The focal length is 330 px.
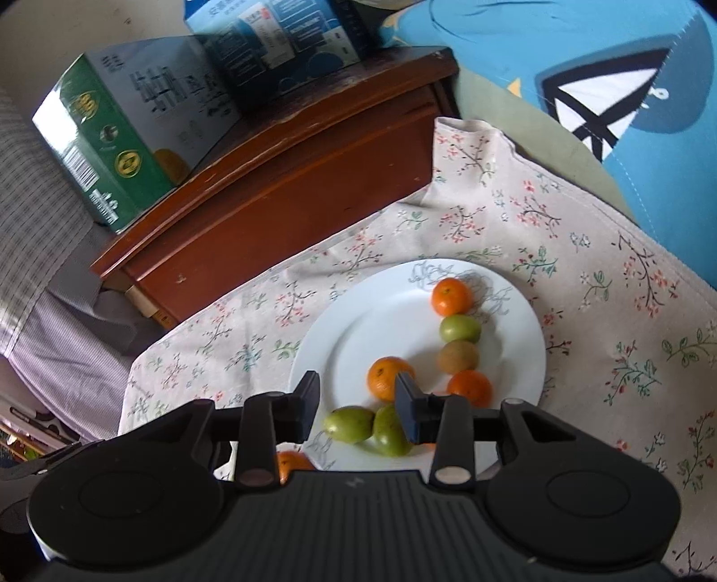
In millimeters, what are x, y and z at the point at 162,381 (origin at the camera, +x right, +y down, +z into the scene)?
(-265, 111, 398)

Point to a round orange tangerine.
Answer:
[291,463]

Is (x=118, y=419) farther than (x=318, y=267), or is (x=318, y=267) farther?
(x=118, y=419)

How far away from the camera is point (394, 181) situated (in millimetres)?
361

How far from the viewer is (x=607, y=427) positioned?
0.510 feet

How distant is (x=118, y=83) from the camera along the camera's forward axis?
22.6cm

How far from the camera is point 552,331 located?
21.9 cm

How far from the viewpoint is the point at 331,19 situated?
0.352 meters

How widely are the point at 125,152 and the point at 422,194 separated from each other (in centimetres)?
33.7

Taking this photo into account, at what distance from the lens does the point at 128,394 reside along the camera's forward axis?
0.409 metres

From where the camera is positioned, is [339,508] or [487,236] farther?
[487,236]

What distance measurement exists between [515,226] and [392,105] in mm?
174

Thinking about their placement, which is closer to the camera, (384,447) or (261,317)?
(384,447)

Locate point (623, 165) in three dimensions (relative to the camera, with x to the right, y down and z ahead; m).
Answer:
(0.146, -0.074, 0.126)

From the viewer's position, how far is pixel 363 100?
279 millimetres

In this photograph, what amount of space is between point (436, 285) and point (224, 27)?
524 mm

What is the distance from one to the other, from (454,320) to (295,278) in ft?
0.666

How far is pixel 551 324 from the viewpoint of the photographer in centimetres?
22.2
